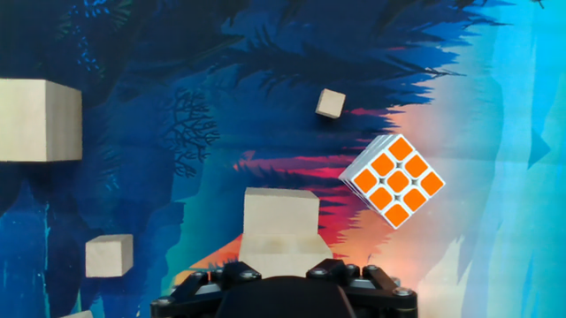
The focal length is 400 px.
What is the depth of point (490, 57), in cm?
37.5
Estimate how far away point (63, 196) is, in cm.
35.8
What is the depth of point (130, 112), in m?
0.358
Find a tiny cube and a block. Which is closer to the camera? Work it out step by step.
Tiny cube: pixel (331, 100), depth ≈ 34.8 cm
Block: pixel (40, 102), depth ≈ 29.7 cm
Depths: 29.7 < 34.8
Answer: block
